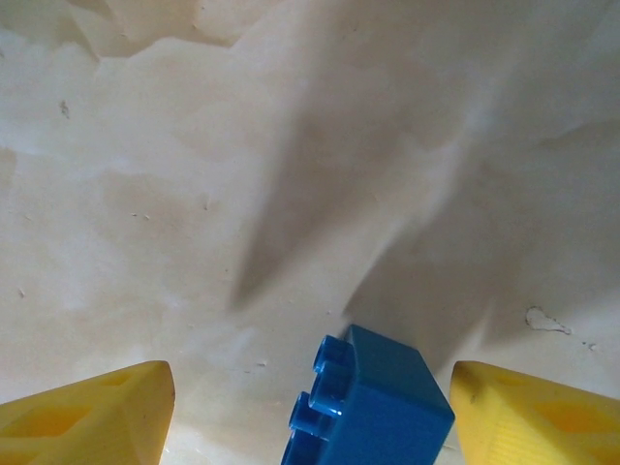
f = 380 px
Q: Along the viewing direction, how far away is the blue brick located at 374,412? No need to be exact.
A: Estimated at 69 millimetres.
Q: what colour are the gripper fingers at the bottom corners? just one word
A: yellow
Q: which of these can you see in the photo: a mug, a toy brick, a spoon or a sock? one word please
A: brick
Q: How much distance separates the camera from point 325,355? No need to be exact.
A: Depth: 83 millimetres.
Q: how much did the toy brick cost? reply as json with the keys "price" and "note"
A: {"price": null, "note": "can't tell the price from a photo"}
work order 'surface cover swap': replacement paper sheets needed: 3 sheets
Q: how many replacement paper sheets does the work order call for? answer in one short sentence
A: it calls for 3 sheets.
